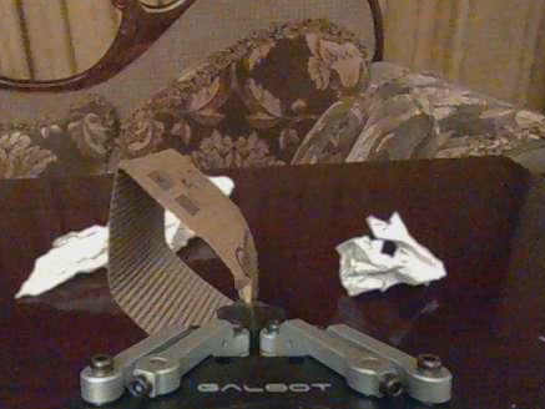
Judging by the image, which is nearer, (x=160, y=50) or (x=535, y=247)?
(x=535, y=247)

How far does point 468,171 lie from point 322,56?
0.941 m

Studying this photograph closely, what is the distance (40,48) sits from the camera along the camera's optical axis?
6.386 feet

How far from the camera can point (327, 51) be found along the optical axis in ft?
4.332

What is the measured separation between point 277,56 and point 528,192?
0.994m

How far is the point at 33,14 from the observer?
1888mm

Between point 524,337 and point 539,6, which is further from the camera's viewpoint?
point 539,6

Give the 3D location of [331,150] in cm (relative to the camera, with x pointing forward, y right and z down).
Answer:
(102.8, 11.9, -11.3)

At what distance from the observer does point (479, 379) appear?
228 mm

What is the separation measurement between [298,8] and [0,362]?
1430mm

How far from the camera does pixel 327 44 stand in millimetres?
1322

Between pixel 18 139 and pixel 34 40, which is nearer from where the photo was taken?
pixel 18 139

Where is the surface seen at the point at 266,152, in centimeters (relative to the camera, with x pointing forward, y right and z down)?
(134.1, -1.9, -14.2)

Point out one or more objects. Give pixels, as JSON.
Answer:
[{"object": "curled cardboard strip", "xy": [157, 263]}]

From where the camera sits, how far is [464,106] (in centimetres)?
103.8

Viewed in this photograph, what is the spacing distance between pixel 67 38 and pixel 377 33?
1248mm

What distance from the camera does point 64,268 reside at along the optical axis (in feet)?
0.942

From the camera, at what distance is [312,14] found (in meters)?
1.486
